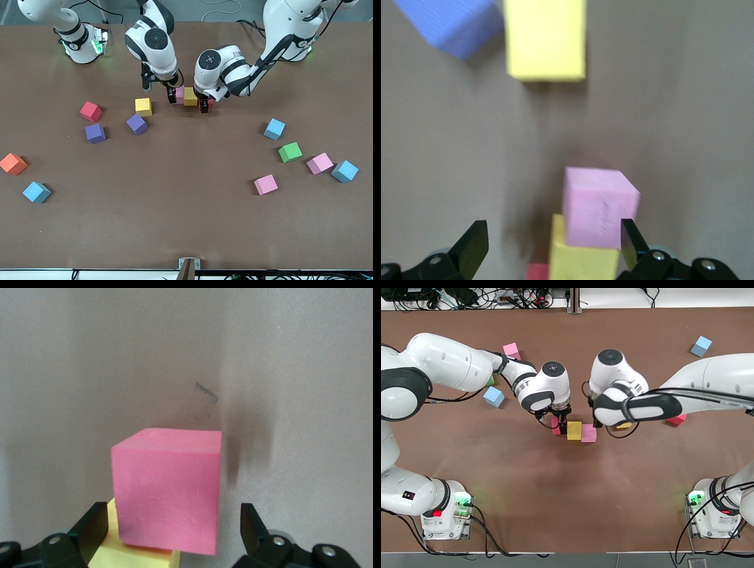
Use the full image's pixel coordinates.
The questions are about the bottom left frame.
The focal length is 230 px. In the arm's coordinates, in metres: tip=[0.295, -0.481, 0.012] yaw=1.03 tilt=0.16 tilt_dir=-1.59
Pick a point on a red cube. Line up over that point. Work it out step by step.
Red cube: pixel (167, 489)
Going straight down, the gripper lands at: (174, 516)
Error right in the picture ≈ 0.006 m, ignoring height (the point only appears left of the landing spot because of the viewpoint)
Error up in the picture ≈ 0.039 m
Picture right, in the arm's axes = (cos(yaw), sin(yaw)) = (cos(1.03), sin(1.03)) = (0.515, 0.857)
Picture up, in the arm's axes = (-sin(yaw), cos(yaw)) = (-0.857, 0.515)
Move = error right × picture right + error up × picture up = 0.006 × (0.515, 0.857) + 0.039 × (-0.857, 0.515) = (-0.030, 0.025) m
New position = tip + move = (0.295, -0.481) + (-0.030, 0.025) = (0.265, -0.456) m
Distance to move = √((-0.030)² + 0.025²) = 0.039 m
Lined up before the move (within 0.02 m)? 0.039 ≥ 0.02, so no
